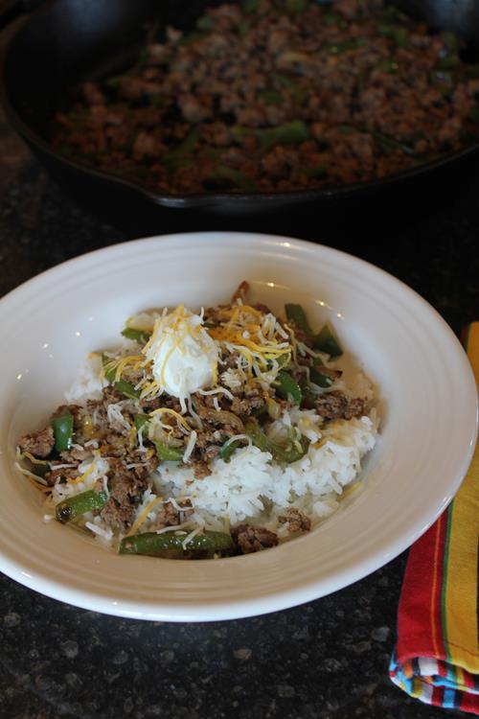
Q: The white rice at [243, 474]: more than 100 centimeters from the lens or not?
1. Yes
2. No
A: 2
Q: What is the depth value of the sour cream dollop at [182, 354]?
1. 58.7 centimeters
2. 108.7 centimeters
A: 1
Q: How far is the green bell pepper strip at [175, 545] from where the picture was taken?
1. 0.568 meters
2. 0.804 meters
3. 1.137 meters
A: 1
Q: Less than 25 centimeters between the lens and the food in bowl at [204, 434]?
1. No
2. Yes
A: 1
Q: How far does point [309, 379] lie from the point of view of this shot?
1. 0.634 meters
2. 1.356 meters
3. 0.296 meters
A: 1
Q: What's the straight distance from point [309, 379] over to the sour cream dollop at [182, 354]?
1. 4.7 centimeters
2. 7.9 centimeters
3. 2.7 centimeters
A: 2
